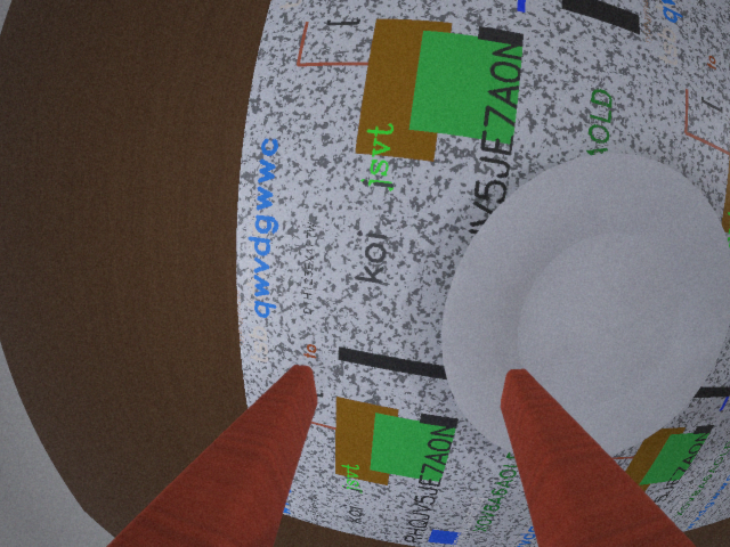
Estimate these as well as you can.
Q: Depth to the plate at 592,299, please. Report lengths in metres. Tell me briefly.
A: Roughly 0.140 m.
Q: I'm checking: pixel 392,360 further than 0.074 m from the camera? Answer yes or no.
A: Yes
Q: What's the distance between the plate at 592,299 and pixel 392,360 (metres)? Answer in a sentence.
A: That's roughly 0.111 m.
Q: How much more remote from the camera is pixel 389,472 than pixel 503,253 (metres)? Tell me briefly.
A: Approximately 0.063 m.
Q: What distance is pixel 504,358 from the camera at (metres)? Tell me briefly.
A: Estimated at 0.155 m.
